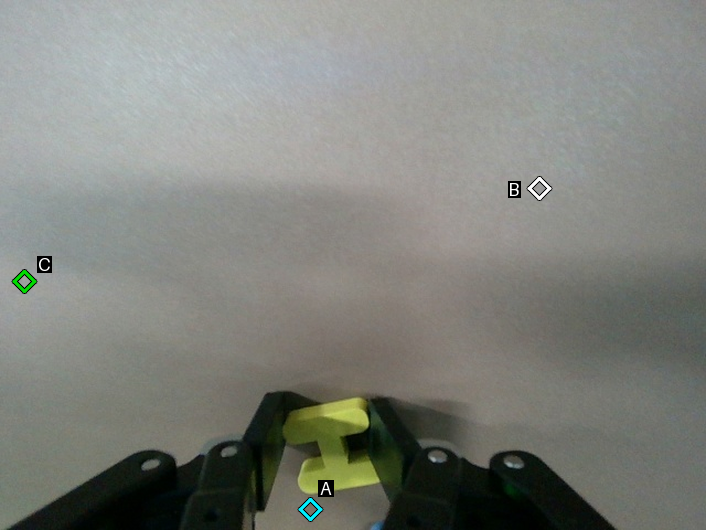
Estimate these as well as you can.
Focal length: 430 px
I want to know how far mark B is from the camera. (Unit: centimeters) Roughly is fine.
13 cm
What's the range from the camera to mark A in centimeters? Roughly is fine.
16 cm
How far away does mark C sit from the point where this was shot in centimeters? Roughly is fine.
16 cm
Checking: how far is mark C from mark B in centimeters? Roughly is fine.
19 cm
